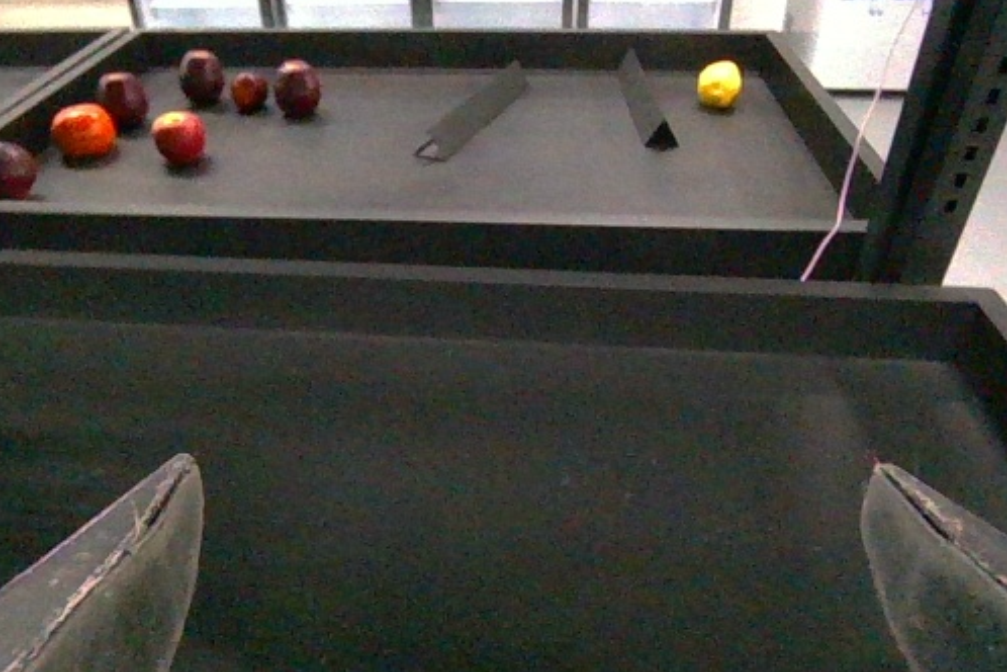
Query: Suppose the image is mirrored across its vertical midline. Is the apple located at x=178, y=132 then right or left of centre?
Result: right
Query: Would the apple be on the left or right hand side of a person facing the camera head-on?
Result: right
